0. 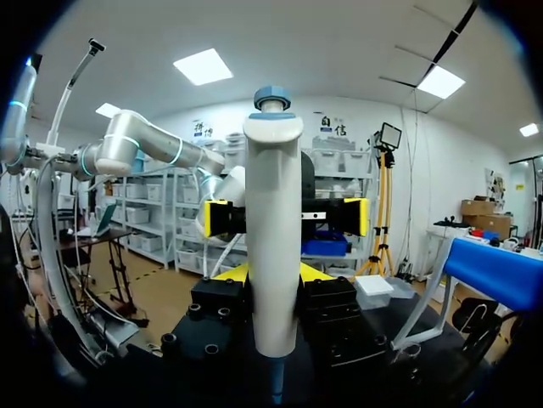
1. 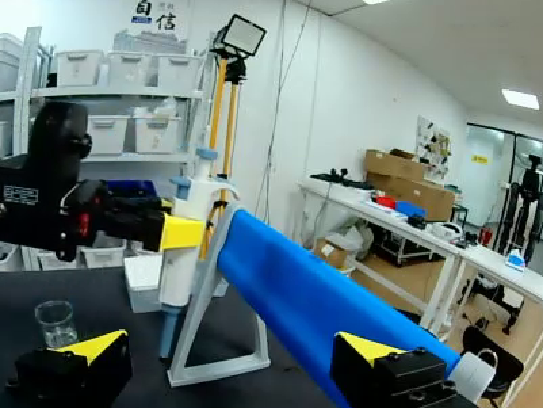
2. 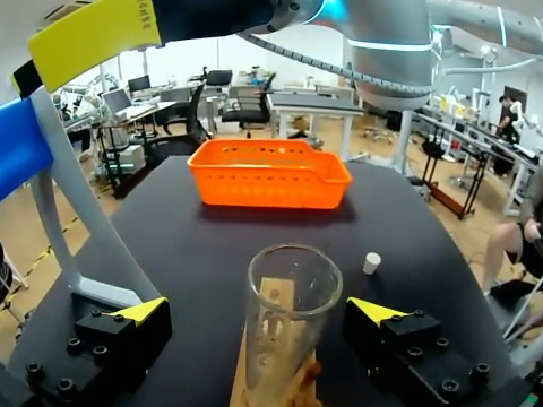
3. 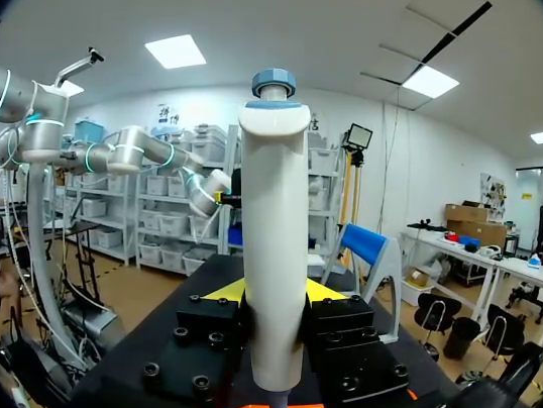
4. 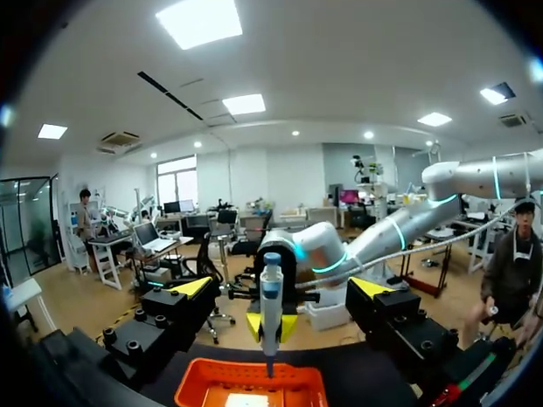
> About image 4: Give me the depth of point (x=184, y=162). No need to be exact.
5.0 m, roughly.
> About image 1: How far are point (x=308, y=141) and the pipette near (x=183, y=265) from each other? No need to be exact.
roughly 2.7 m
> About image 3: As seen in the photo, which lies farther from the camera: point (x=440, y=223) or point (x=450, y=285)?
Point (x=440, y=223) is the more distant one.
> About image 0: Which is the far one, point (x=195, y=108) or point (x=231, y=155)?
Point (x=195, y=108) is further.
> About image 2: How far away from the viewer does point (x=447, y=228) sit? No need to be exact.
1.7 m, roughly.
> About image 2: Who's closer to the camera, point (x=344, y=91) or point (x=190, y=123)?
It looks like point (x=190, y=123) is nearer.
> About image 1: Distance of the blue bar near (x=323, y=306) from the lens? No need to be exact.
Around 0.2 m.
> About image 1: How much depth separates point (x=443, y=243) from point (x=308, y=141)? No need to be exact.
Around 1.4 m deeper.
